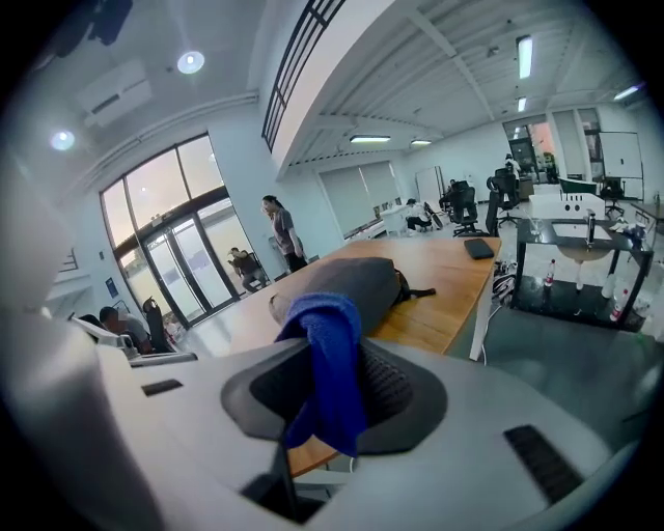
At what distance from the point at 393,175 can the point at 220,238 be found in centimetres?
610.9

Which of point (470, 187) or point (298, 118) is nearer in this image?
point (298, 118)

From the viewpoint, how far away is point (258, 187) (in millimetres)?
3496

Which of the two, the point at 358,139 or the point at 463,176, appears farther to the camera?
the point at 463,176

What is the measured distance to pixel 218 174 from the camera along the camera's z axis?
10.566 feet

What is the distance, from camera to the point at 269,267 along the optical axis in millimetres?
3780

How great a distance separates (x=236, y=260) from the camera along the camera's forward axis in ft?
10.472

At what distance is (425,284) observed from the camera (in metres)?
0.419

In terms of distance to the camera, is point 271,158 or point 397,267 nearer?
point 397,267

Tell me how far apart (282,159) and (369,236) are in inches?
131.04

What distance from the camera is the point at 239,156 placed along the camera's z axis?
3172mm

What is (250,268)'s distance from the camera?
3330 millimetres

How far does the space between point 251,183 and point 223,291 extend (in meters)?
2.886

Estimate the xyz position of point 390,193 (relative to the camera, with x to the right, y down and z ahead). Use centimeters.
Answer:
(218.8, -260.2, 547.1)

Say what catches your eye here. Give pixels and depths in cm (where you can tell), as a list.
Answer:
- backpack (349, 282): 32.6 cm
- cloth (327, 363)

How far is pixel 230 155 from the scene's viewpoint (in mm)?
3082

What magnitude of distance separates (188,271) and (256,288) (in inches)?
76.14

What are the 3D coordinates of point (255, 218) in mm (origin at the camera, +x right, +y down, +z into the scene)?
(-1896, -1075, 3556)
